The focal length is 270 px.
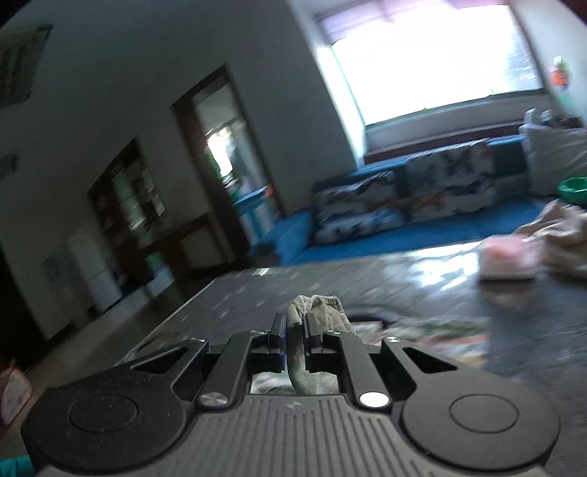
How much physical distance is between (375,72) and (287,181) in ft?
4.877

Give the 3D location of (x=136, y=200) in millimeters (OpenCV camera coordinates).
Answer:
(-2285, -781, 3444)

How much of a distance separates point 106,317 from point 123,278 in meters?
0.922

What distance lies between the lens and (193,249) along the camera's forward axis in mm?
3211

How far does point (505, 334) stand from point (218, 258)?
120.22 inches

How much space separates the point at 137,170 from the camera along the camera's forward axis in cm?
316.6

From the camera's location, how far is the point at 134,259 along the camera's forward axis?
4185 mm

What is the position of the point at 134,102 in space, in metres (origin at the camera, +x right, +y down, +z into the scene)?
(-2.011, -1.919, 2.623)

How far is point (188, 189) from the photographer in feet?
9.393

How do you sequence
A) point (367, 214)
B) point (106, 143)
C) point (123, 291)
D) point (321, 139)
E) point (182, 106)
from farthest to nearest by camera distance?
1. point (123, 291)
2. point (106, 143)
3. point (182, 106)
4. point (321, 139)
5. point (367, 214)

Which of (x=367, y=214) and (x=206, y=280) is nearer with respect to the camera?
(x=367, y=214)

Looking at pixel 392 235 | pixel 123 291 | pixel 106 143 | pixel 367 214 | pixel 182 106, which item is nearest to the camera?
pixel 392 235

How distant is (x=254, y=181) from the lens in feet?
14.466

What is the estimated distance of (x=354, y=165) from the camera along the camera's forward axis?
80.06 inches

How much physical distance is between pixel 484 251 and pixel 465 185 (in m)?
1.386

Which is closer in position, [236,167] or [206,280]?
[206,280]

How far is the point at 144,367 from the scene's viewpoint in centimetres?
6.9

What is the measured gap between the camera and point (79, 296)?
11.561 feet

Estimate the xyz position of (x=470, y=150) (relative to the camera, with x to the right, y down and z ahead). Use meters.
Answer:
(1.146, -0.674, 1.402)

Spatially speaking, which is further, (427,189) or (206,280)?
(206,280)

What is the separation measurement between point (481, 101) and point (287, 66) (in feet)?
5.970

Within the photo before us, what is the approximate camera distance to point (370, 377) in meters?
0.065

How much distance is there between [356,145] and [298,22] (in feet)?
3.913
